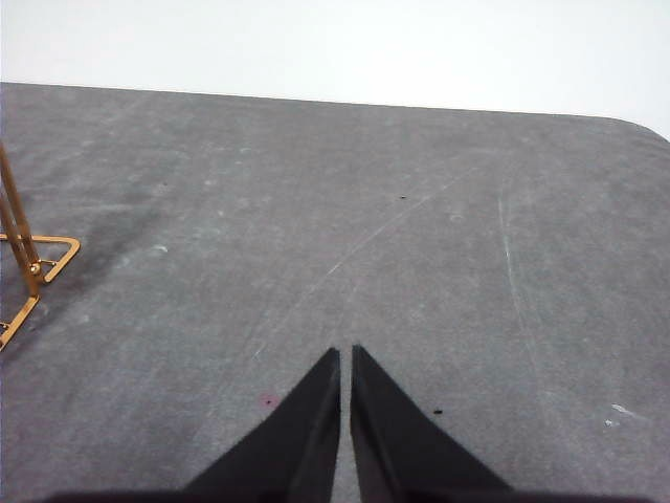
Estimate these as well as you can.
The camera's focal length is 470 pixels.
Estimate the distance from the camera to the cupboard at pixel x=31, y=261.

Along the camera's viewing axis, the cupboard at pixel x=31, y=261 is 0.300 metres out.

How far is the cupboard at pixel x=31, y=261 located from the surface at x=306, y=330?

The segment joining the cupboard at pixel x=31, y=261 and the surface at x=306, y=330 has a length of 0.179 metres.

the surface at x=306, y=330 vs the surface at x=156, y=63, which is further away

Between the surface at x=306, y=330 and the surface at x=156, y=63, the more distant from the lens is the surface at x=156, y=63.

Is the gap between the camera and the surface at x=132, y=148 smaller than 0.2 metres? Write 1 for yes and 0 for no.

0

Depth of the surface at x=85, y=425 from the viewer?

The surface at x=85, y=425 sits 0.232 metres from the camera.

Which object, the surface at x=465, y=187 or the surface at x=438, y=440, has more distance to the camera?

Measured from the camera, the farther of the surface at x=465, y=187 and the surface at x=438, y=440 is the surface at x=465, y=187.

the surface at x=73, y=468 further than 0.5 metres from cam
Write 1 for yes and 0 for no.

0

